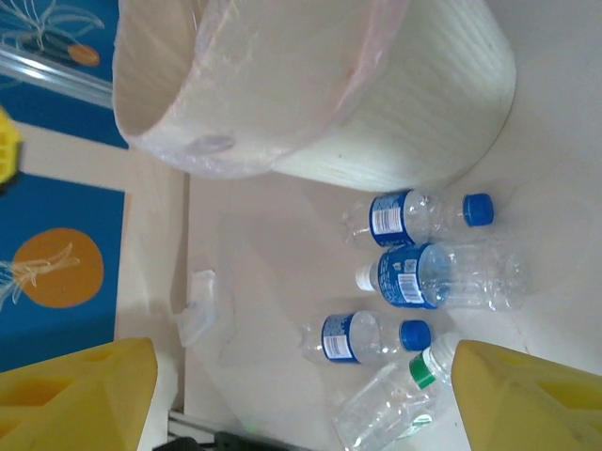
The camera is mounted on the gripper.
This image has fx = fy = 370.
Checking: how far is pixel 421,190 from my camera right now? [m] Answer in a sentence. Along the camera's viewing axis, pixel 421,190 is 0.368 m out.
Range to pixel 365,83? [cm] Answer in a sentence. The distance between the lens and pixel 365,83 is 21.8 cm.
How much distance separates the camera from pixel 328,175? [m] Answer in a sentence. Relative to the camera, pixel 328,175 sits at a depth of 0.324 m.
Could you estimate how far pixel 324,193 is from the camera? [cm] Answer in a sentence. From where the picture was taken, pixel 324,193 is about 53.4 cm away.
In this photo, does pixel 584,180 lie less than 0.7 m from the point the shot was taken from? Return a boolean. true
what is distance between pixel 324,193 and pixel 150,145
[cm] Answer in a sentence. Pixel 324,193 and pixel 150,145 sit about 32.5 cm from each other.
